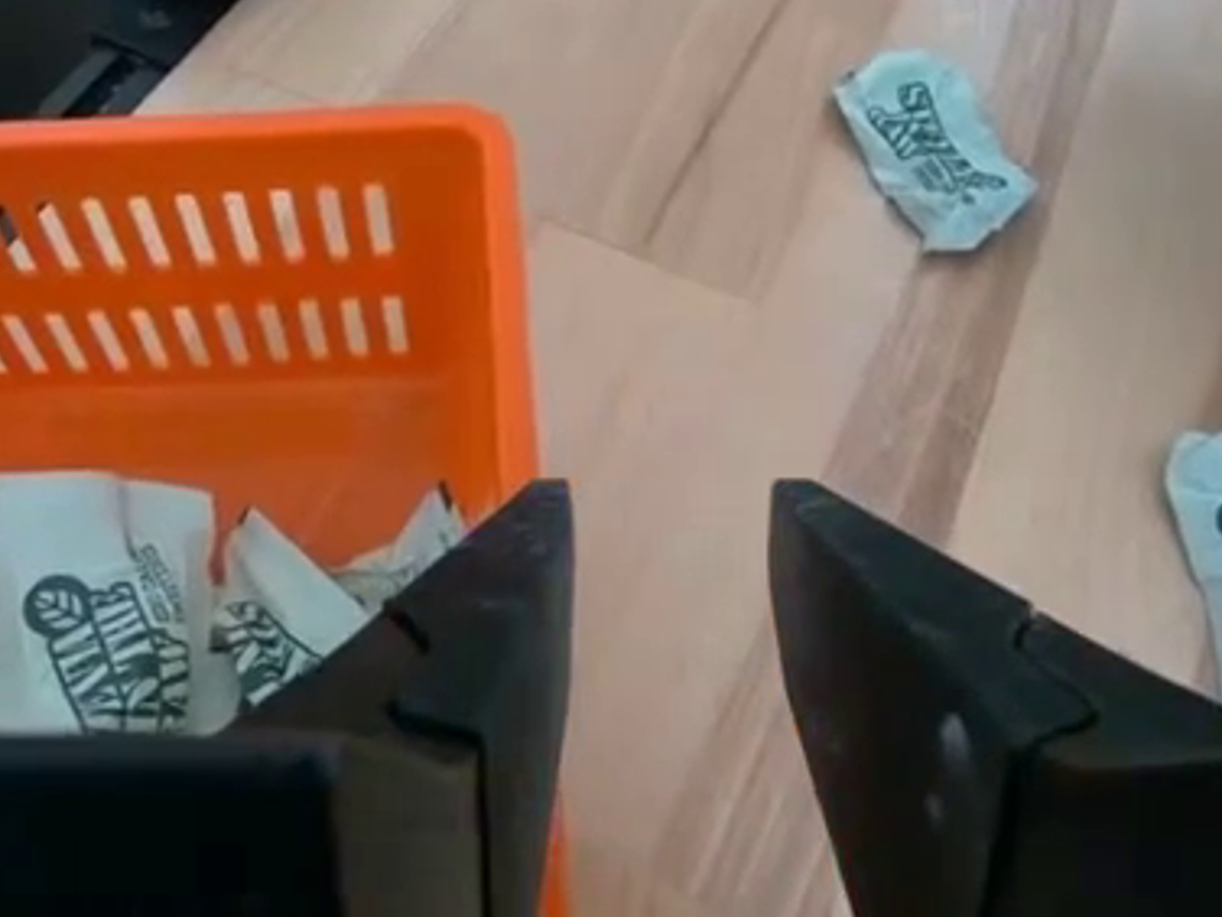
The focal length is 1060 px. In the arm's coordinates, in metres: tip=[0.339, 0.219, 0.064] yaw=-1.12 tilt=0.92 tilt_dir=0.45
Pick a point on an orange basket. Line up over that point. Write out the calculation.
Orange basket: at (108, 268)
Where the gripper would land: (632, 689)
Gap right in the image ≈ -0.083 m
Gap up in the image ≈ 0.055 m
Image right, in the arm's axes = (cos(yaw), sin(yaw)) = (cos(-1.12), sin(-1.12)) = (0.436, -0.900)
Image up, in the arm's axes = (-sin(yaw), cos(yaw)) = (0.900, 0.436)
Move = gap right × image right + gap up × image up = -0.083 × (0.436, -0.900) + 0.055 × (0.900, 0.436) = (0.013, 0.099) m
New position = tip + move = (0.339, 0.219) + (0.013, 0.099) = (0.352, 0.318) m
Distance to move = √(0.013² + 0.099²) = 0.100 m
Already lined up (within 0.02 m)? 0.100 ≥ 0.02, so no
